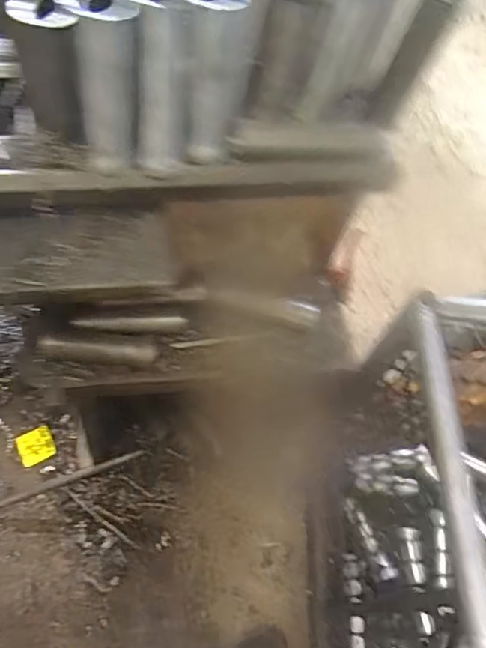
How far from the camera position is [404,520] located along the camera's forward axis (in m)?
1.193

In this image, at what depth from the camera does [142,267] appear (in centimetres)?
64.9

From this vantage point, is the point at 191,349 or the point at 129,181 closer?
the point at 129,181

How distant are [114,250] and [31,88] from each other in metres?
0.213

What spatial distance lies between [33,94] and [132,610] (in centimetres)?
104.8

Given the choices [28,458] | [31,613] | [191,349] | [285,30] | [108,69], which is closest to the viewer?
[108,69]

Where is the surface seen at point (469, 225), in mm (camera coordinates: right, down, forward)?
(755, -344, 1862)

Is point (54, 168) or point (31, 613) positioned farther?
point (31, 613)

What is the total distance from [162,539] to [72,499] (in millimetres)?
225

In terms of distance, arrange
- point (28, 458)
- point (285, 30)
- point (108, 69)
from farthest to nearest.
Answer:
point (28, 458)
point (285, 30)
point (108, 69)

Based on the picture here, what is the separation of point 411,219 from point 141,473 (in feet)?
4.103

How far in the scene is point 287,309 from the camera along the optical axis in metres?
0.859

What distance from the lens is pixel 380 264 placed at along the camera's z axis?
5.601ft

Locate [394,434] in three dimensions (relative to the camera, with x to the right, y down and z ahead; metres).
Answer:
(0.317, 0.233, 1.202)

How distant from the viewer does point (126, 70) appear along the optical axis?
48.1 cm

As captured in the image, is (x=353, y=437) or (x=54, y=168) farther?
(x=353, y=437)

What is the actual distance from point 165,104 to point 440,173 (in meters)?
1.614

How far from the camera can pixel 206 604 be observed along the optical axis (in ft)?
3.839

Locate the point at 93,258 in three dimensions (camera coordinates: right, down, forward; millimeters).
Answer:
(-190, -84, 633)

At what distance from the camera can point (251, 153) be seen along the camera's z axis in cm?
63.1

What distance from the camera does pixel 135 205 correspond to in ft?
2.122

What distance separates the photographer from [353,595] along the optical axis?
95.8 cm

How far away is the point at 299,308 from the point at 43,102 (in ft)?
1.630
